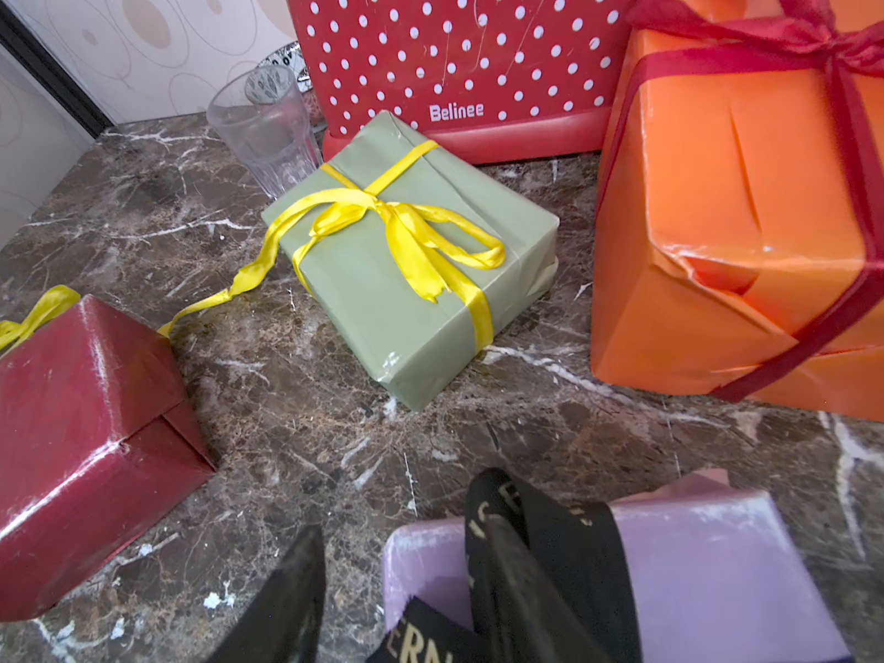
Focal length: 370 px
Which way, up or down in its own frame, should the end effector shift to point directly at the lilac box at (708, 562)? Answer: You'd move down.
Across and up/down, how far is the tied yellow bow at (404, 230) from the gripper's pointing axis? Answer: Left by 1 millimeter; up by 39 millimeters.
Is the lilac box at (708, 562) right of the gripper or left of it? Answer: Right.
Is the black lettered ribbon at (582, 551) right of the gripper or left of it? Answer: Right.
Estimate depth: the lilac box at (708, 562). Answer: Approx. 114 millimeters.
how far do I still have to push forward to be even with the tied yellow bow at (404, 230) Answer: Approx. 156 millimeters.
